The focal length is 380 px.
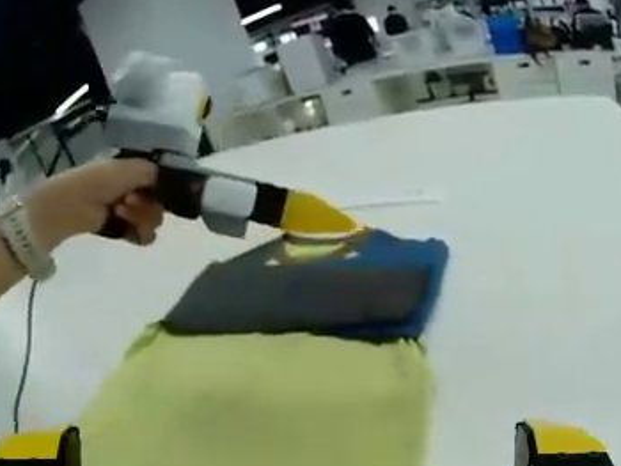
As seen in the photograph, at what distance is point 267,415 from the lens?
0.929 feet

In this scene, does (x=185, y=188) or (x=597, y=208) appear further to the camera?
(x=597, y=208)

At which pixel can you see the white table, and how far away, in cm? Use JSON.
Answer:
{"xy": [588, 247], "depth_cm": 32.4}

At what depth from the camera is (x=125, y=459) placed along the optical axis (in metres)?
0.27

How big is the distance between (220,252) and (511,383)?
18.95 inches

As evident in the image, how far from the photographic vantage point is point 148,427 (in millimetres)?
302

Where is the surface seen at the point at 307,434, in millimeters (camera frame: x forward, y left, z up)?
(254, 1, -152)

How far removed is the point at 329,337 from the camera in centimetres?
34.7

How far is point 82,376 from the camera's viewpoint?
1.341 ft

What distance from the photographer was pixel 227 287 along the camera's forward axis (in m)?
0.48

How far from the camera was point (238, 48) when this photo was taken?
328.4 cm

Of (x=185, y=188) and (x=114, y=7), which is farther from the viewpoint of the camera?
(x=114, y=7)

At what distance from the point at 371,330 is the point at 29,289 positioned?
40.49 inches

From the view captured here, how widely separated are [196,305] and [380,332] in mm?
251

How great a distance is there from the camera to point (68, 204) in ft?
0.74

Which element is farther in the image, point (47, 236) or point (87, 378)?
point (87, 378)

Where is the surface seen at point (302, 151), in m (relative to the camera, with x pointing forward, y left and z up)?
(1.034, 0.021, 0.228)

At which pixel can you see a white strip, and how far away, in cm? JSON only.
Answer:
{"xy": [391, 202], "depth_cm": 55.9}

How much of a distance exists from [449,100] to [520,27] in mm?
2397
